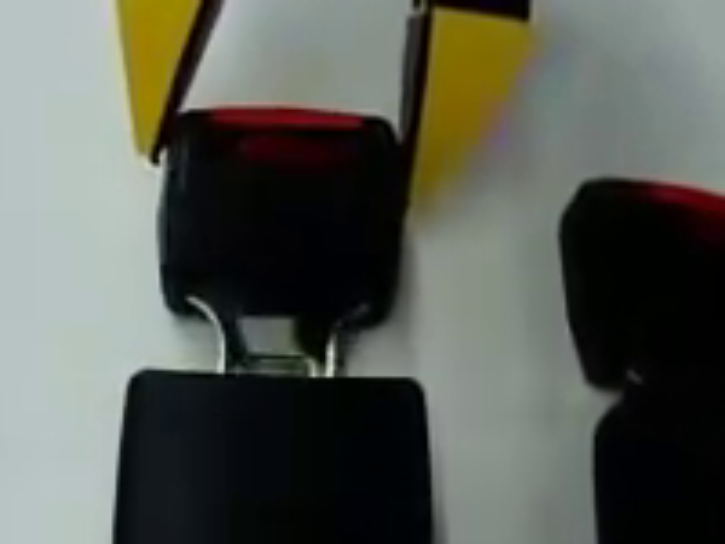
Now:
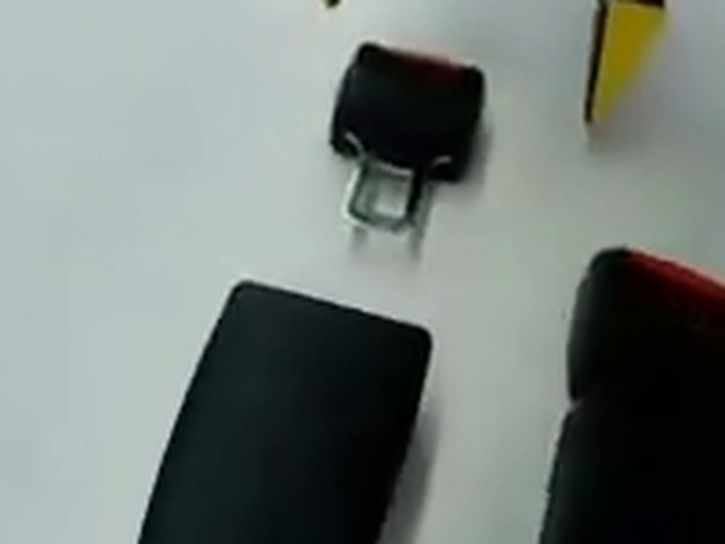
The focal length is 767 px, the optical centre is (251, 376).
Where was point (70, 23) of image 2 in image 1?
out of view
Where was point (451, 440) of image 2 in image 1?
[459, 474]
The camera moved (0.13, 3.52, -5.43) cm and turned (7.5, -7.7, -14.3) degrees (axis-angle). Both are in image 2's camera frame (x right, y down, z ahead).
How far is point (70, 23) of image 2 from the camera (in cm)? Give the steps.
Match in image 1: out of view, so can't triangulate
Depth by eye: about 31.9 cm
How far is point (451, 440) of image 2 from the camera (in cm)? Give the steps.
Match in image 1: (459, 474)
Lens distortion: small
Corrected for the turn = (459, 474) rotated by (-7.5, 7.7, 14.3) degrees = (535, 651)
Shift in y = 651 - 440 = 211 px
Pixels from centre = 651 - 376 = 275 px
Depth = (focal length * move down - pixels from centre * move ahead) / shift = (767 * 3.52 - 275 * (-5.43)) / 211 = (2699.84 - (-1493.25)) / 211 = 4193.09 / 211 = 19.9 cm
